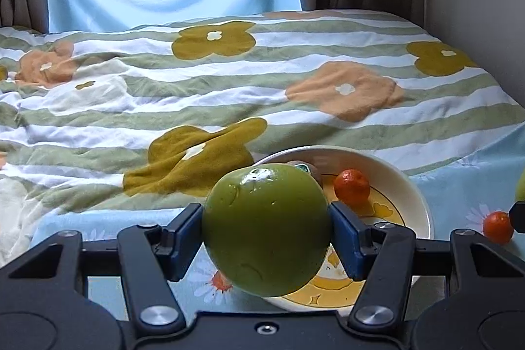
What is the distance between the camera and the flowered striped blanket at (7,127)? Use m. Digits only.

0.824

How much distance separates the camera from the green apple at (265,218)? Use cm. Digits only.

12.0

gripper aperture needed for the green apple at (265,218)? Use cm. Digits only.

4.7

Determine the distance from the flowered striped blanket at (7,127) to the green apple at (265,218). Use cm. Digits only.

100.5

